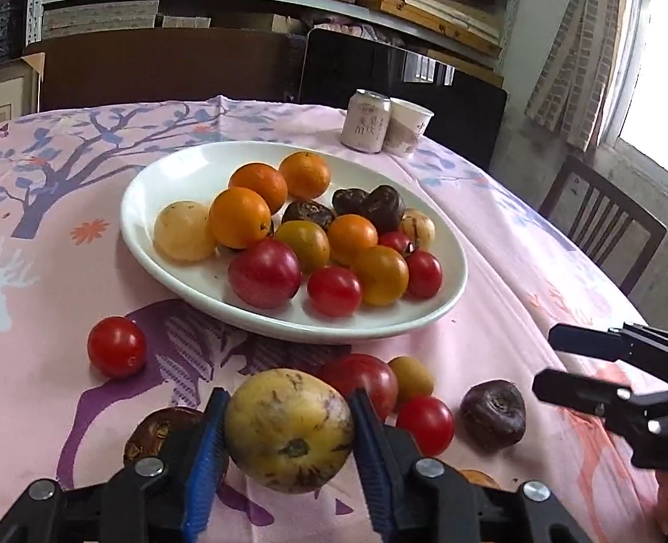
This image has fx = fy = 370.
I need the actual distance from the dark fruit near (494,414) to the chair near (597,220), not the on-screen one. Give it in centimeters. approximately 92 centimeters
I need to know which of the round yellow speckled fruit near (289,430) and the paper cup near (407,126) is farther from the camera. the paper cup
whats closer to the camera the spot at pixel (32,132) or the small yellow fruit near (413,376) the small yellow fruit near (413,376)
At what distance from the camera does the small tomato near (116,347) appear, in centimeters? approximately 14 centimeters
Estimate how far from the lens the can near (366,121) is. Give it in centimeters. approximately 51 centimeters
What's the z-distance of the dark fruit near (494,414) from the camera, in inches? approximately 7 inches
